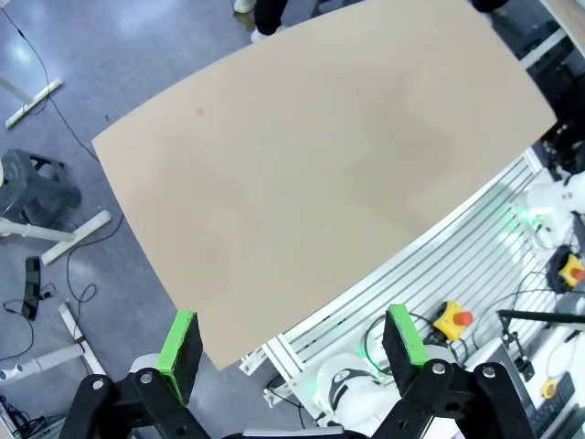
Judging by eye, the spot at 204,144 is 685 millimetres from the camera.
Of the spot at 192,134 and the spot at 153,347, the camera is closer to the spot at 192,134.
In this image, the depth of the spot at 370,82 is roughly 733 millimetres.
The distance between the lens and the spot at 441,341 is 758 millimetres.
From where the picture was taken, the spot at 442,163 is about 717 millimetres away.
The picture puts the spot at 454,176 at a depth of 715 millimetres.
